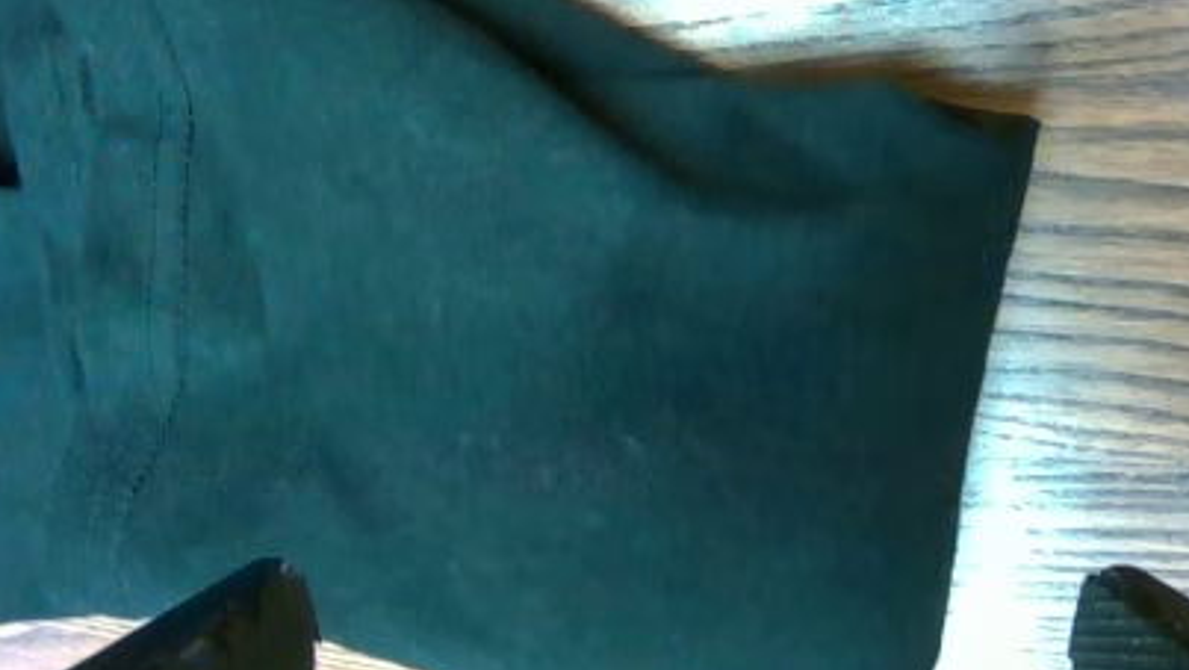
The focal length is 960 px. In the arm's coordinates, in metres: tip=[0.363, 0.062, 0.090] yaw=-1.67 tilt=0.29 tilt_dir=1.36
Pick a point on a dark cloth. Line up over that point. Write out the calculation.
Dark cloth: pixel (334, 273)
Where the gripper would land: (825, 289)
Gap right in the picture ≈ -0.100 m
Gap up in the picture ≈ -0.008 m
Picture right, in the arm's axes = (cos(yaw), sin(yaw)) = (cos(-1.67), sin(-1.67)) = (-0.099, -0.995)
Picture up, in the arm's axes = (-sin(yaw), cos(yaw)) = (0.995, -0.099)
Move = gap right · picture right + gap up · picture up = -0.100 · (-0.099, -0.995) + (-0.008) · (0.995, -0.099) = (0.002, 0.100) m
Goal = tip + move = (0.363, 0.062) + (0.002, 0.100) = (0.365, 0.162) m
Distance to move = √(0.002² + 0.100²) = 0.100 m
Already lined up (within 0.02 m)? 0.100 ≥ 0.02, so no
